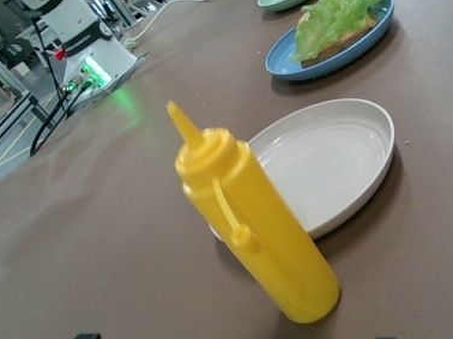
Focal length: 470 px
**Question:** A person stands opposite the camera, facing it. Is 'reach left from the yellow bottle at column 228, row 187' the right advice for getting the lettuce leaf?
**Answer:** yes

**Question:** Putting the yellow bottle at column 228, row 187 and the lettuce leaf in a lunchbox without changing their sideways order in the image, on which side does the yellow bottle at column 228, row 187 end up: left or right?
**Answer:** left

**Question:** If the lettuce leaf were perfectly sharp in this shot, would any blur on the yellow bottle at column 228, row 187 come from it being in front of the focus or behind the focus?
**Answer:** in front of the focus

